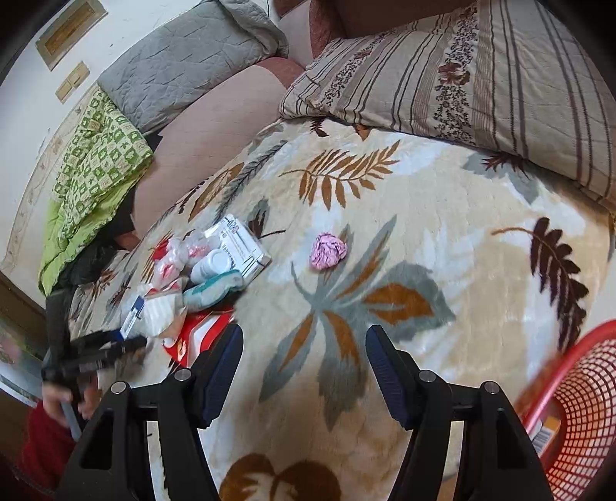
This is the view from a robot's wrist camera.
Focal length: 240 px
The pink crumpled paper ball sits 20 cm from the camera.
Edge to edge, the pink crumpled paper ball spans 3 cm.
